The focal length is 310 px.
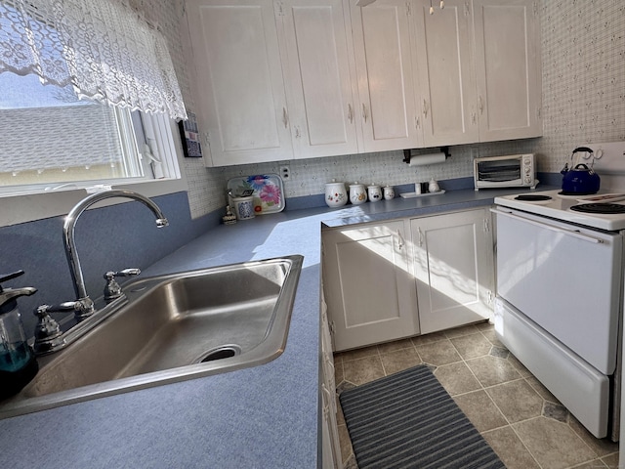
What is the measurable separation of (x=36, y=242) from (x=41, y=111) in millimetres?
468

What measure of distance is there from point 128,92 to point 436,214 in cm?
166

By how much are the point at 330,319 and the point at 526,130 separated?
6.37ft

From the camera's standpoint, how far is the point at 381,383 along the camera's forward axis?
5.72 ft

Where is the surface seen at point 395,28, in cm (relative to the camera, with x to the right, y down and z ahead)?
(53, -130, 199)

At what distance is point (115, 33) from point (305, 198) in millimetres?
1518

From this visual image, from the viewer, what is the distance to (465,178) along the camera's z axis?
8.30ft

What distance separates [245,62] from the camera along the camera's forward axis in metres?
1.90

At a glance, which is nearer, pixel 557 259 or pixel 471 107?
pixel 557 259

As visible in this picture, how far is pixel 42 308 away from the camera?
25.5 inches

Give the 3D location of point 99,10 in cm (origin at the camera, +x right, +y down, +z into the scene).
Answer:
(-68, -71, 99)

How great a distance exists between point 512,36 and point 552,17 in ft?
0.78

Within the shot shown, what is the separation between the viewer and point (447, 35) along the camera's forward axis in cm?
205

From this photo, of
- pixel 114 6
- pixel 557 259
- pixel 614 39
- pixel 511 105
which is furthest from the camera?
pixel 511 105

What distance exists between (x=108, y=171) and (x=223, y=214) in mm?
1011

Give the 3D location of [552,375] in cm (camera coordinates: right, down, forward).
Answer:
(109, 64, 143)

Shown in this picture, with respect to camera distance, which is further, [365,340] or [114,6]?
[365,340]

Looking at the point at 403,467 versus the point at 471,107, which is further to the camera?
the point at 471,107

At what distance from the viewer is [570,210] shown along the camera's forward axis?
51.5 inches

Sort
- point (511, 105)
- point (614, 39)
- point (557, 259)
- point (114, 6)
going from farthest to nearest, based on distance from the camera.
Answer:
point (511, 105) > point (614, 39) > point (557, 259) > point (114, 6)

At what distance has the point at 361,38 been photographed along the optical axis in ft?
6.44

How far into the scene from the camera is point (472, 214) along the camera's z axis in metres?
1.95

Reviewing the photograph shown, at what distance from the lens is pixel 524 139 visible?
249 centimetres
